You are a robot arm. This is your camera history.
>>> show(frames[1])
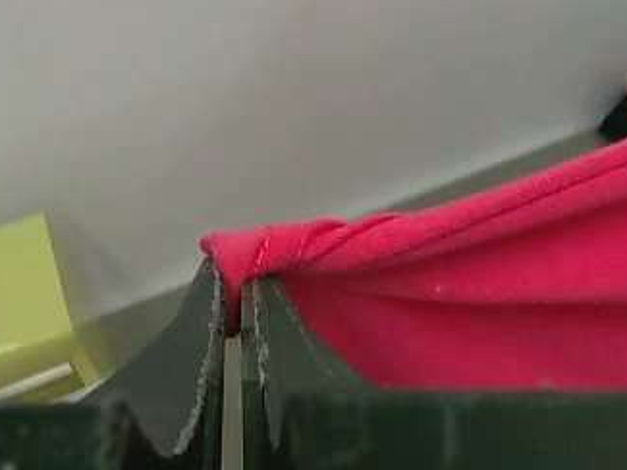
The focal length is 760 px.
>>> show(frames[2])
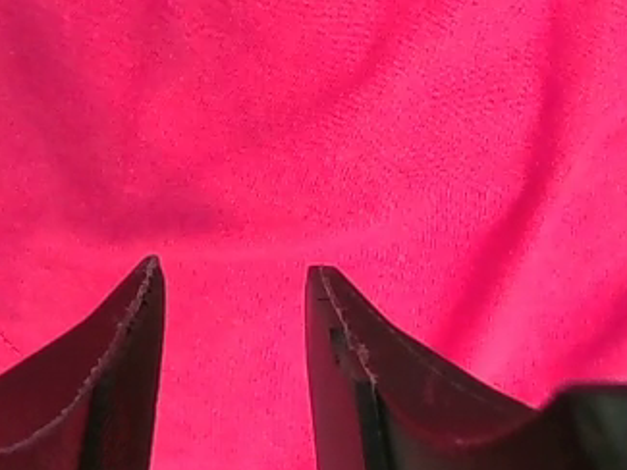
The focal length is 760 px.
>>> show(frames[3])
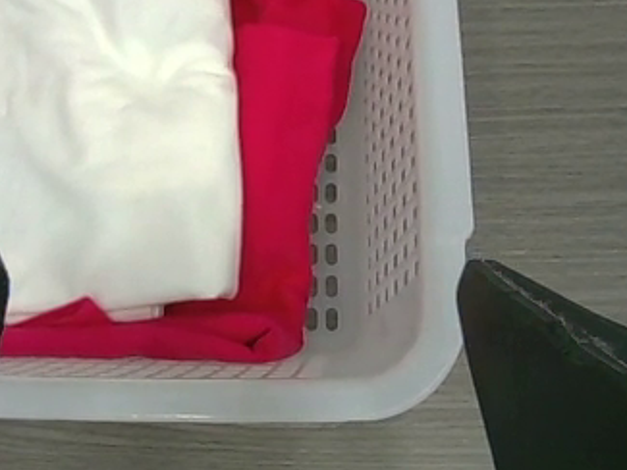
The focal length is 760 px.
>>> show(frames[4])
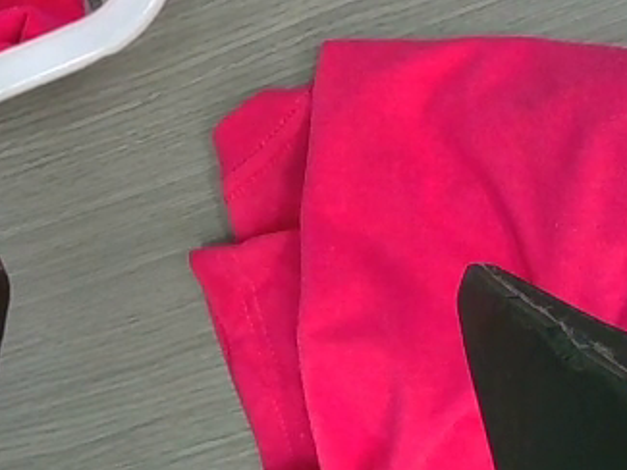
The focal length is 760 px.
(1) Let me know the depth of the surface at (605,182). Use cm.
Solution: 25.8 centimeters.
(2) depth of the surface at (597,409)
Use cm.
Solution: 9.8 centimeters or so.
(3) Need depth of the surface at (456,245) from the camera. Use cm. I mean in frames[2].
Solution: I'd say 20.4 centimeters.
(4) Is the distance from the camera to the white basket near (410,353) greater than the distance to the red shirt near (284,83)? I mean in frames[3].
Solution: no
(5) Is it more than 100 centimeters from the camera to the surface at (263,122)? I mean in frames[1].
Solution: no
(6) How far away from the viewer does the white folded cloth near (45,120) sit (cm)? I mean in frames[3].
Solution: About 33.2 centimeters from the camera.
